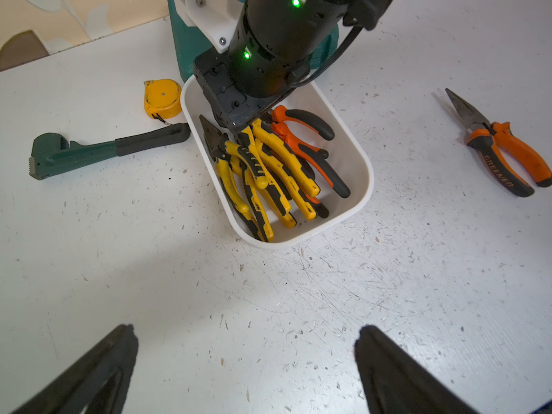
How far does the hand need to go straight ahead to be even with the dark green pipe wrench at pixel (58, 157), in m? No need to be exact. About 0.26 m along the axis.
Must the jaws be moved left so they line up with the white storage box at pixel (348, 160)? no
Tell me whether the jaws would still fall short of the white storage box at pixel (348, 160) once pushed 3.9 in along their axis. yes
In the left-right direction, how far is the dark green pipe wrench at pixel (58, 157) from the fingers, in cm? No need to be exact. Something like 27 cm to the left.
